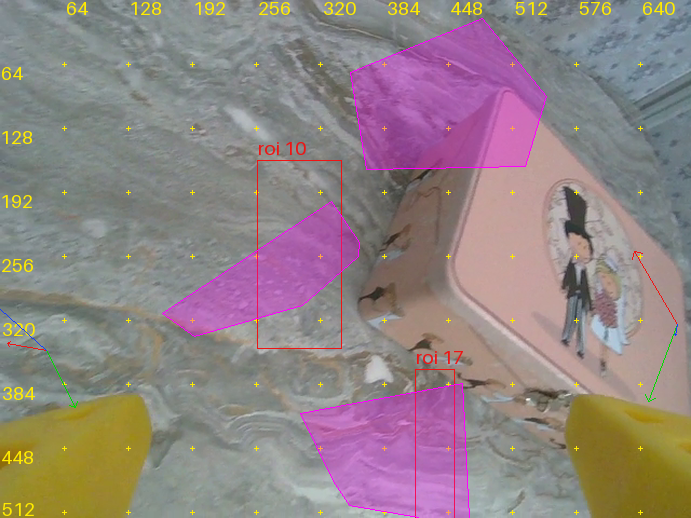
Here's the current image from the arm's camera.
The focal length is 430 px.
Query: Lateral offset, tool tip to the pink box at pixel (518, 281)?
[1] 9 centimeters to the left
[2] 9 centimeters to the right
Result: 2
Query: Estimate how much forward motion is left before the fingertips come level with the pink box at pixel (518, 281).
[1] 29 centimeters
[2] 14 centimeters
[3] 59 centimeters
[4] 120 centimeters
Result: 2
